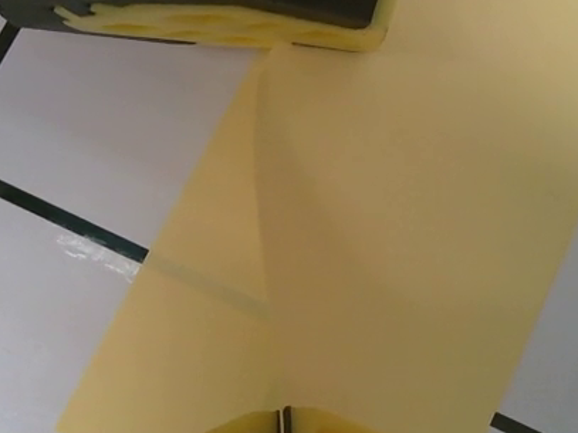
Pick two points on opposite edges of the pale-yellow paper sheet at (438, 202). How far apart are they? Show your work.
True size ≈ 9.8 cm
Endpoints: (235, 101), (559, 263)
Size in pixels = √((559 - 235)² + (263 - 101)²) = 362 px
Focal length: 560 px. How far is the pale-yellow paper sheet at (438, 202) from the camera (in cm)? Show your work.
Distance from the camera = focal length · true size / size in pixels = 560 · 9.8 / 362 = 15.2 cm
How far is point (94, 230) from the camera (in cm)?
13.8
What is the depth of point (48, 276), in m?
0.135
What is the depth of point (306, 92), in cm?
14.9
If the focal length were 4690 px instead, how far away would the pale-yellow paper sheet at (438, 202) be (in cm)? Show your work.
Distance from the camera = focal length · true size / size in pixels = 4690 · 9.8 / 362 = 127.0 cm
